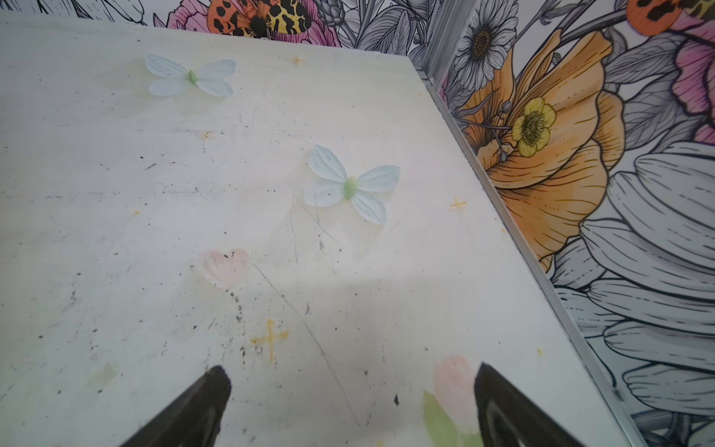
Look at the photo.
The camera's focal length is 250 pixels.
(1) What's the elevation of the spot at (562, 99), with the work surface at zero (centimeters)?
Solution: 7.1cm
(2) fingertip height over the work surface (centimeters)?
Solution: 8.3cm
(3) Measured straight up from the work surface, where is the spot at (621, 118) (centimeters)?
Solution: 9.1cm
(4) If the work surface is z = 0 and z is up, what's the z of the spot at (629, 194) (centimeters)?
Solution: 5.9cm
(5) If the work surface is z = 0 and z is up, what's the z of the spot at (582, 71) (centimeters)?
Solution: 9.8cm
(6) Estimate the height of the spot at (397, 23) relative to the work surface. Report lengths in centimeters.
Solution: 2.5cm
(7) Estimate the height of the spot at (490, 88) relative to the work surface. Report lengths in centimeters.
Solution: 2.2cm
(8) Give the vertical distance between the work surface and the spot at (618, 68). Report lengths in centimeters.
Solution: 11.4cm
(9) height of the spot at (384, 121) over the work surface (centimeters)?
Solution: 0.0cm
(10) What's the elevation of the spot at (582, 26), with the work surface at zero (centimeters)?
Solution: 12.1cm
